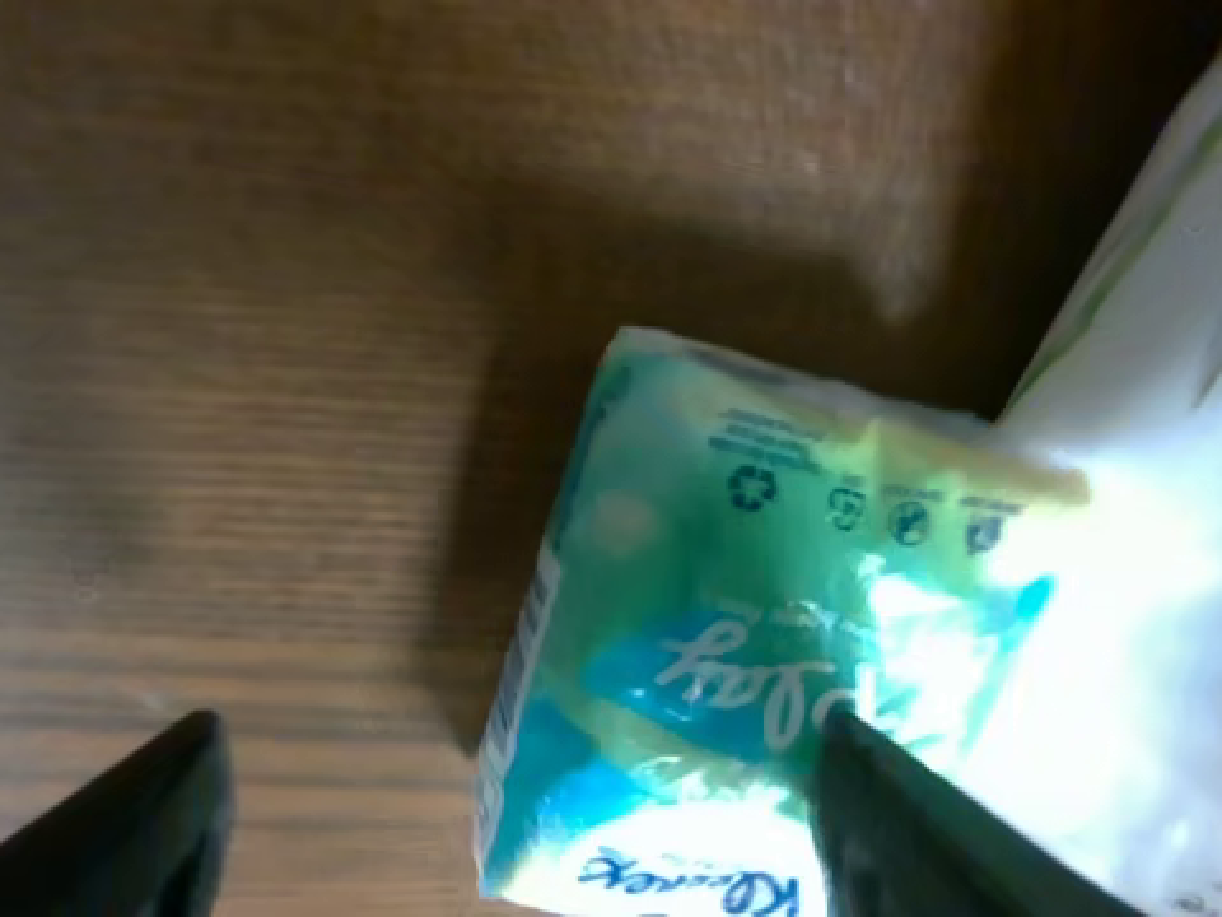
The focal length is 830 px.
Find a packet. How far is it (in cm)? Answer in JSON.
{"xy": [805, 543], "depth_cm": 8.1}
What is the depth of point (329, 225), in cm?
9.7
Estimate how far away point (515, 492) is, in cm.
11.2
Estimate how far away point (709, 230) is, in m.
0.10
